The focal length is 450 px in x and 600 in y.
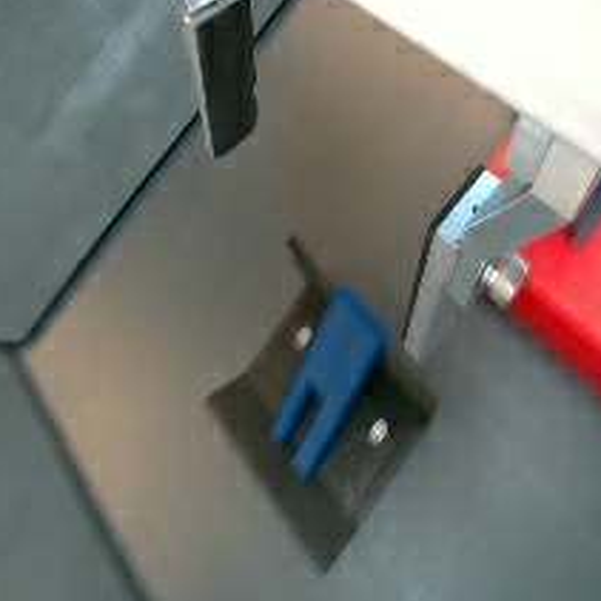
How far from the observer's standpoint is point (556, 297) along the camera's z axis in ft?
0.88

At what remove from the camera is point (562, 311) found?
267 mm

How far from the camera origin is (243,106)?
158mm

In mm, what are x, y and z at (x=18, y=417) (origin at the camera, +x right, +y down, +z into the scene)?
(-240, 75, 372)

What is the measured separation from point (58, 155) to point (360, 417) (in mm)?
303

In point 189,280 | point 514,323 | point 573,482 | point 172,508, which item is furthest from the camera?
point 189,280

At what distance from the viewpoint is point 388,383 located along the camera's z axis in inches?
12.58

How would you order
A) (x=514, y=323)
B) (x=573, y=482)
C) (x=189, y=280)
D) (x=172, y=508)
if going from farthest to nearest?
(x=189, y=280)
(x=172, y=508)
(x=514, y=323)
(x=573, y=482)

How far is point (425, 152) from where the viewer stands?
0.36 metres

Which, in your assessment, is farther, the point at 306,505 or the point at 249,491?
the point at 249,491

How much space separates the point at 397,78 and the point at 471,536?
0.902ft

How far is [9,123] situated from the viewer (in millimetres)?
366

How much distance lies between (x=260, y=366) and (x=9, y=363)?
0.24 m

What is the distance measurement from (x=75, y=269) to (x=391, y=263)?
0.28 meters

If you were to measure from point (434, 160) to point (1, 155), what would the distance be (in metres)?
0.36

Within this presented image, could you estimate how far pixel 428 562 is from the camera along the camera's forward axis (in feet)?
0.97

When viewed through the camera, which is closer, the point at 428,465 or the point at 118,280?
the point at 428,465

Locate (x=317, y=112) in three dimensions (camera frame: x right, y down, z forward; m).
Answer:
(0.015, -0.123, 0.388)

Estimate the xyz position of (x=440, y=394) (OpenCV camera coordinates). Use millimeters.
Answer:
(100, 50, 318)

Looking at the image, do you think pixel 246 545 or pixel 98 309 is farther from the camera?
pixel 98 309

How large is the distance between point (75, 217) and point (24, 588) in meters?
0.23

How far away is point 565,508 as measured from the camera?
0.29 metres

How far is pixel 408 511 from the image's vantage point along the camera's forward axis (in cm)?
30.6
